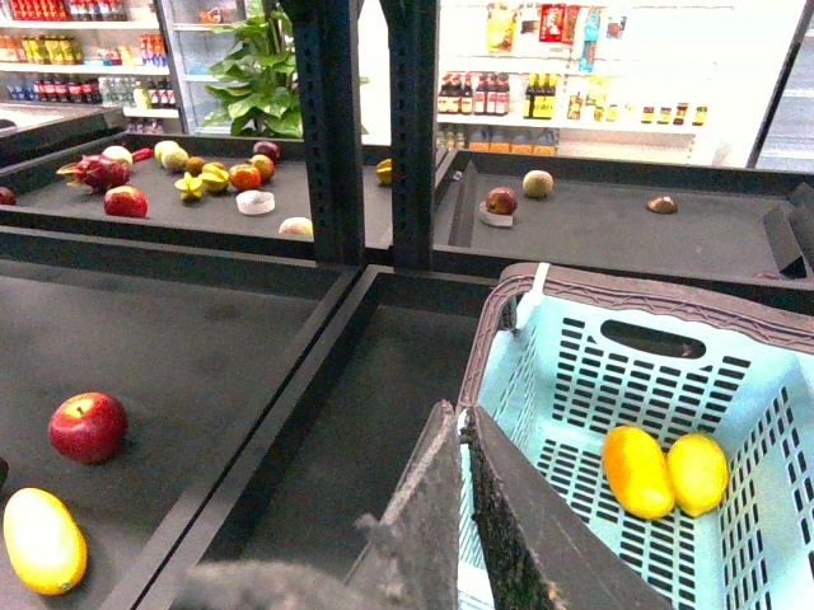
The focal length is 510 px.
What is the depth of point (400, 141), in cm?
81.4
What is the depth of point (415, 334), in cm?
86.0
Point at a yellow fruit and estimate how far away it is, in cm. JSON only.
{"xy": [45, 540], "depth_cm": 48.7}
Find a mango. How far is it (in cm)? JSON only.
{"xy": [636, 470], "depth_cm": 53.7}
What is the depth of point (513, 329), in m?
0.493
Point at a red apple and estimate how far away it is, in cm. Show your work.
Location: (87, 426)
Edge pixels: (57, 410), (121, 443)
Apparent size = sqrt((121 - 57)^2 + (443 - 410)^2) = 72 px
Actual size: about 8.3 cm
Distance from the camera = focal length * actual size / apparent size = 510 * 8.3 / 72 = 58.8 cm
